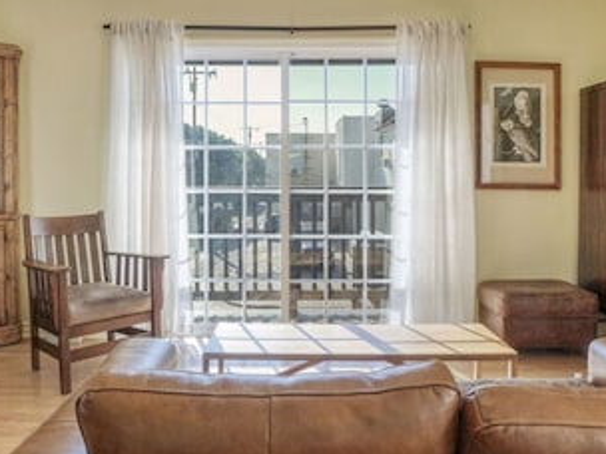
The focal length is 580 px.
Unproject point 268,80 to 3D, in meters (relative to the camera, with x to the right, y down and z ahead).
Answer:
(-0.24, -1.03, 3.95)

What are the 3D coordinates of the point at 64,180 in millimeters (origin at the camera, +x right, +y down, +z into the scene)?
(-1633, -332, 3959)

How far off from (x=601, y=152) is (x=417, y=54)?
131 centimetres

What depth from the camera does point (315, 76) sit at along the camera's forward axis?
12.9 ft

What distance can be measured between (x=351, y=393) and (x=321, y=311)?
3086 mm

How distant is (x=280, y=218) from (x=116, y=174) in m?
1.13

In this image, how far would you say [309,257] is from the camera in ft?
13.3

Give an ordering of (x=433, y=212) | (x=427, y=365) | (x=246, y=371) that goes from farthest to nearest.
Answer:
1. (x=433, y=212)
2. (x=246, y=371)
3. (x=427, y=365)

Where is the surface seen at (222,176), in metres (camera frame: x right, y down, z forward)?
(-0.56, -0.36, 3.99)

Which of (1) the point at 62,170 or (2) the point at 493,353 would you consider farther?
(1) the point at 62,170

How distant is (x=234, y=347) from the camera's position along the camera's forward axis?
2.57 m

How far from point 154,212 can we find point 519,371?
95.7 inches

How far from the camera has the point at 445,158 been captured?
3.78 metres

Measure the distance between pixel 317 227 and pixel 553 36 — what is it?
6.81ft

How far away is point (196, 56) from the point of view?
3911 millimetres

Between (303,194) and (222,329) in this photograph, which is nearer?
(222,329)

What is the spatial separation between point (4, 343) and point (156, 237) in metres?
1.15

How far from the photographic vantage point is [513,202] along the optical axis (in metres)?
3.95

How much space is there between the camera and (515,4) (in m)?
3.82

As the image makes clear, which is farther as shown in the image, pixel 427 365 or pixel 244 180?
pixel 244 180

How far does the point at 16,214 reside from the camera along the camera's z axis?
384cm

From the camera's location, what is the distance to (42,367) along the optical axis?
11.3ft

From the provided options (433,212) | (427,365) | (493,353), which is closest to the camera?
(427,365)
